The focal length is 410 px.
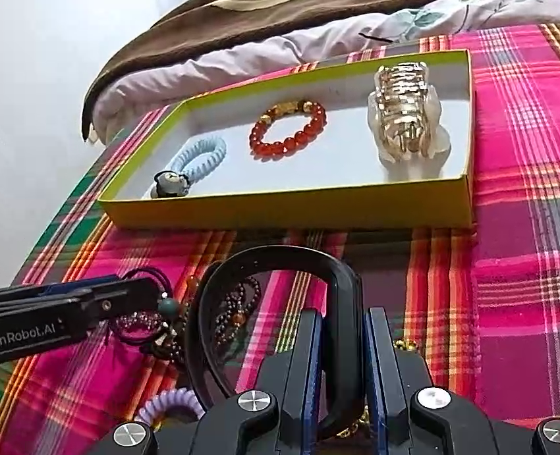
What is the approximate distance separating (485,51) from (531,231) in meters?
0.23

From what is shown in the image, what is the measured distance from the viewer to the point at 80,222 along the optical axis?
37.5 cm

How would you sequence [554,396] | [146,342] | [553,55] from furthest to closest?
[553,55] → [146,342] → [554,396]

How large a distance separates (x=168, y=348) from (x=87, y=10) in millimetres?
1822

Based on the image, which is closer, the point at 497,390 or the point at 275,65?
the point at 497,390

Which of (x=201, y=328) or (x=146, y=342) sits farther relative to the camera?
(x=146, y=342)

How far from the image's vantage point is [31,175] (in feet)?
4.25

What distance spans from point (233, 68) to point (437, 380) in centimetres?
70.0

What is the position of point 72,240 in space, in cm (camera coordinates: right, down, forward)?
(-20.1, 1.3, 35.6)

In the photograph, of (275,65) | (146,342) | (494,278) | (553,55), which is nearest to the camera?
(494,278)

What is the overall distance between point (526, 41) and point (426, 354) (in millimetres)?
317

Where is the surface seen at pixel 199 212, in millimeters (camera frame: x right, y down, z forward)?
(-52, -10, 257)

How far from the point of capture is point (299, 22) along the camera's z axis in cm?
71.1

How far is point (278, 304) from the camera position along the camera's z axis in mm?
206

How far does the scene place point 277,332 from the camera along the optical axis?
19.4 centimetres

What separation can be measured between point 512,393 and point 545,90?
0.744 feet

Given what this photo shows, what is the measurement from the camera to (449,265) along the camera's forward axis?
0.584 ft

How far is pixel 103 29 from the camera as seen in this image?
5.167 feet

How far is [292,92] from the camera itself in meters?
0.34

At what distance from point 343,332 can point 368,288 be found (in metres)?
0.09

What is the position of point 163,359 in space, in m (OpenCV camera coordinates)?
(-0.064, 0.071, 0.205)

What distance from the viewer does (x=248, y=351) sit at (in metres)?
0.19
